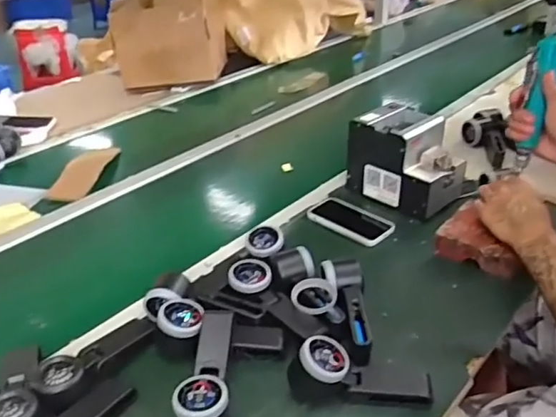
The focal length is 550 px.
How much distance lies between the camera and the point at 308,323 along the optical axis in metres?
0.718

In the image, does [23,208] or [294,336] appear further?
[23,208]

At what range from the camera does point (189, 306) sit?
70.9 cm

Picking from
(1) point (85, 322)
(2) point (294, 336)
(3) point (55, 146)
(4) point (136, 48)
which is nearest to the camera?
(2) point (294, 336)

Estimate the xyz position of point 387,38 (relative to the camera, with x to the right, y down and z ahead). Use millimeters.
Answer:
(482, -741, 2448)

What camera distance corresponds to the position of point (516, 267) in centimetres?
79.2

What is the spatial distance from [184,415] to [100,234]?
0.583 metres

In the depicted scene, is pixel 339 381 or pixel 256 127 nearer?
pixel 339 381

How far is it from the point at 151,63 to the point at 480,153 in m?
0.972

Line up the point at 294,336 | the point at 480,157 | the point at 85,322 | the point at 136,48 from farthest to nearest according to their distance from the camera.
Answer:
the point at 136,48, the point at 480,157, the point at 85,322, the point at 294,336

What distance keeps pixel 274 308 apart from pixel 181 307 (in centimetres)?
12.7

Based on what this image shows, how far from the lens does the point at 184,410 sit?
568 mm

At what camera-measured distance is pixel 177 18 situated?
1.597 m

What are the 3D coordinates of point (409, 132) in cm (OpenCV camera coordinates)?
(22.5, -12.8, 94.0)

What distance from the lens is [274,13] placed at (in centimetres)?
191.1

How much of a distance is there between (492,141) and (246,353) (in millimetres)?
781

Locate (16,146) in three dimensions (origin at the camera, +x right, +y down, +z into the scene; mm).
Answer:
(-610, -143, 1316)

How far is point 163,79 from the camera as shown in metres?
1.664

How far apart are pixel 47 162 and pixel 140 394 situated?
866mm

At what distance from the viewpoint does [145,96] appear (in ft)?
5.618

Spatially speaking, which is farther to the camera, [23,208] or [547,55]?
[23,208]

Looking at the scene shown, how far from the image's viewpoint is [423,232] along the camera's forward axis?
98.7 centimetres

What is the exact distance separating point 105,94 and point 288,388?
135.3cm
